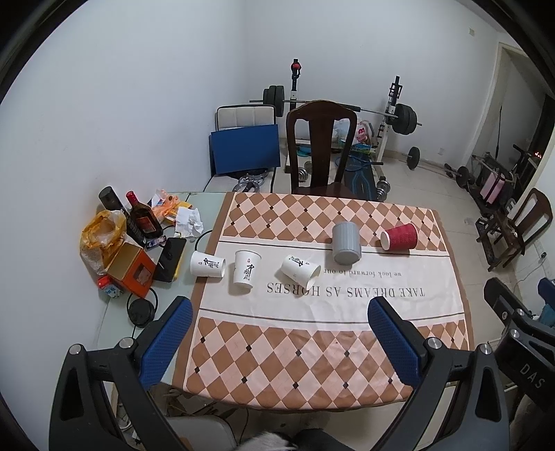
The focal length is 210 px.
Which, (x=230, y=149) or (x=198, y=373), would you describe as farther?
(x=230, y=149)

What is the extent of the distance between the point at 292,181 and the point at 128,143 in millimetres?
939

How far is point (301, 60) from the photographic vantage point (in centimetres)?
154.9

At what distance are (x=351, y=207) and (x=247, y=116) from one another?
962mm

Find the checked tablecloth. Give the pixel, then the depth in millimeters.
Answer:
(312, 347), 459 millimeters

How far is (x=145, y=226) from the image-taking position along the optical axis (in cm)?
60.7

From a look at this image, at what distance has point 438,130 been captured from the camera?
185.9cm

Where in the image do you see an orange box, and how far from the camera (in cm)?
(129, 269), 45.6 cm

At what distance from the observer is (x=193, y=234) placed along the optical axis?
0.668 metres

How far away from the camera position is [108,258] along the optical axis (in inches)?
18.27

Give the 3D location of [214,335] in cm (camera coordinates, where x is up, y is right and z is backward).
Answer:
(-25.2, -16.2, -47.3)

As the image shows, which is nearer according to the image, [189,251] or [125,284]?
[125,284]

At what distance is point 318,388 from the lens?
0.392 meters

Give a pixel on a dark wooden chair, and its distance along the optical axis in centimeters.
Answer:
[320,146], 112.3 centimeters

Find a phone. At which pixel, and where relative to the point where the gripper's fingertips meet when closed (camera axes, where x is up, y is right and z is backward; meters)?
(170, 258), offset (-0.038, -0.331, -0.457)

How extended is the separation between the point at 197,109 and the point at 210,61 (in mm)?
357

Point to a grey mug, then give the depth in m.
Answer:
(346,243), 0.555 m

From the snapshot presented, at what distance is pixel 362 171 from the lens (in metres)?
1.805

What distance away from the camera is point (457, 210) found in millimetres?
1781

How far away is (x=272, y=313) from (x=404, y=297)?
1.254ft

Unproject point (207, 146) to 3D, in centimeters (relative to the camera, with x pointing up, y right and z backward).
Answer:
(55.6, -45.1, -120.7)

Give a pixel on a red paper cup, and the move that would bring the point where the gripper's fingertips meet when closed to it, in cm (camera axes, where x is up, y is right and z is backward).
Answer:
[398, 236], offset (3.1, 36.6, -44.9)

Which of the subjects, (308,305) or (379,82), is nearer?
(308,305)
